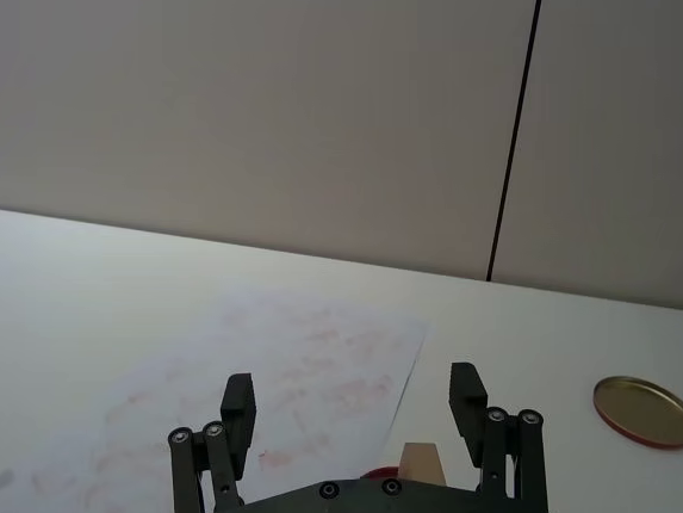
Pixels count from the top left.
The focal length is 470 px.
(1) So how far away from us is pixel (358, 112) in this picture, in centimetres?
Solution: 46.3
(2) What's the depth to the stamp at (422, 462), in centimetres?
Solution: 25.1
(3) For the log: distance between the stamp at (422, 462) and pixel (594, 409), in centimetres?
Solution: 17.2
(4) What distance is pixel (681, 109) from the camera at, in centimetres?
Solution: 38.9
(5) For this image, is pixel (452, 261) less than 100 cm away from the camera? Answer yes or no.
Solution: yes
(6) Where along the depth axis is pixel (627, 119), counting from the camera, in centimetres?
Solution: 40.3
